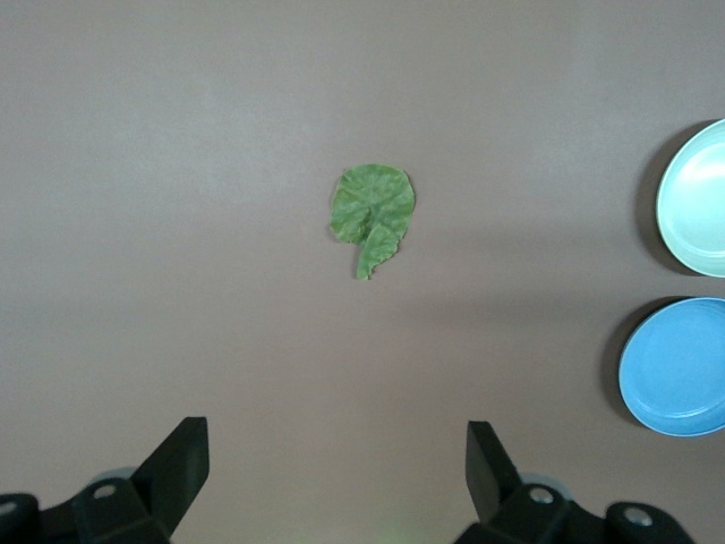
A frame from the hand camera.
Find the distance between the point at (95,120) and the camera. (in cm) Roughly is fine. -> 55 centimetres
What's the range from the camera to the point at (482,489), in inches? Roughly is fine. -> 5 inches
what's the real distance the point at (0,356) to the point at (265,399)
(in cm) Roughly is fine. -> 38 centimetres
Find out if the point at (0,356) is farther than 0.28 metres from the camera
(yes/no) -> yes
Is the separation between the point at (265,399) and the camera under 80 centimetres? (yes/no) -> yes
